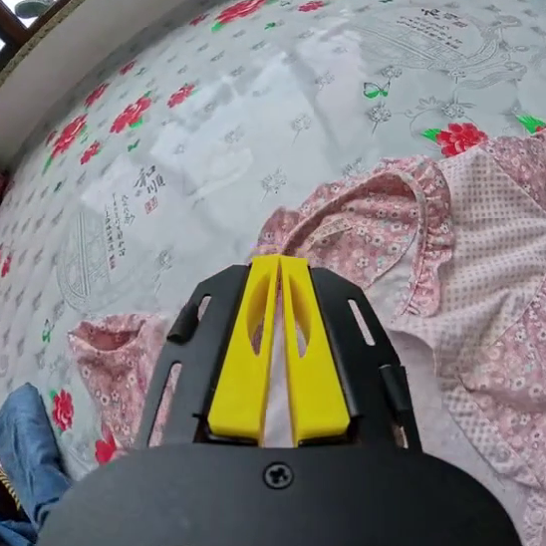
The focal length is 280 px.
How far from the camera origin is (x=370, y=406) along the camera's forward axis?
6.5 centimetres

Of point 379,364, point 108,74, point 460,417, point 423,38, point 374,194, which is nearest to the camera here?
point 379,364

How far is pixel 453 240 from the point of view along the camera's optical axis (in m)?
0.230

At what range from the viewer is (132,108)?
22.73 inches

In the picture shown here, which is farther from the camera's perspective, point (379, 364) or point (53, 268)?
point (53, 268)

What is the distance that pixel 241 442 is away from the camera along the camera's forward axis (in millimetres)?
62

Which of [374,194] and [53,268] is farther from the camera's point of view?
[53,268]

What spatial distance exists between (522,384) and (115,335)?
42.8 centimetres

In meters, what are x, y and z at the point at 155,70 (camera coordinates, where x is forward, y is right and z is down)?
(0.622, -0.334, -0.558)

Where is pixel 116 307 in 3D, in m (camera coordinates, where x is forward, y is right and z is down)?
(0.367, -0.225, 0.050)

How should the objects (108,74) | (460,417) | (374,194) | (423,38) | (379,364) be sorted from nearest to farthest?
(379,364) < (460,417) < (374,194) < (423,38) < (108,74)

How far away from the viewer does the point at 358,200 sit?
0.279 metres

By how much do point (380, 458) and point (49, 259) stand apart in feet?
2.200

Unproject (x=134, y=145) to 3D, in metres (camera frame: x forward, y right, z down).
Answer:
(0.499, -0.286, -0.255)

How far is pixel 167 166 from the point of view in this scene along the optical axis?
1.405 ft

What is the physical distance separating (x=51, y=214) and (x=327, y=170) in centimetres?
65.2

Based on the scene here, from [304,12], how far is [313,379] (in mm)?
778

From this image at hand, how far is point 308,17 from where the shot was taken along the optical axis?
47.7 centimetres

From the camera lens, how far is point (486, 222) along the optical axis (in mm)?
223

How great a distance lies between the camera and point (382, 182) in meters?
0.265

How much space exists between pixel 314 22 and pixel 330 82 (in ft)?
0.874

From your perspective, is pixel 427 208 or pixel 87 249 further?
pixel 87 249

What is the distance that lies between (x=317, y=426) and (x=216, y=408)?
1.00 inches
